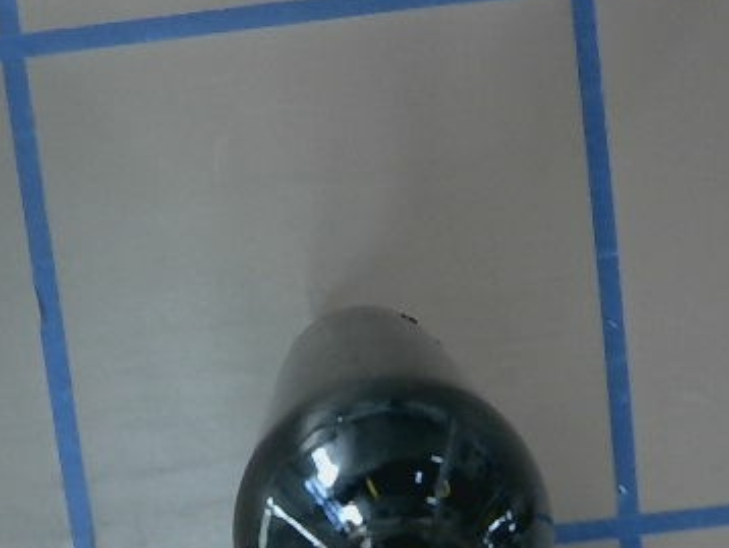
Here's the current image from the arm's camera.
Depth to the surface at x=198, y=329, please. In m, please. 0.406 m.
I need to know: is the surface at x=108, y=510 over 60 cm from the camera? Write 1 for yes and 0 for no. 0
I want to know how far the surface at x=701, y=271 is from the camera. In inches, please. 16.1 in.
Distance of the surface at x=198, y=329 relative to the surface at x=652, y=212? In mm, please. 201 mm.
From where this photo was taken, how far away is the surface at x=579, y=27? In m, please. 0.399 m.
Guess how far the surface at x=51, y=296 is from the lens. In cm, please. 40.4 cm.
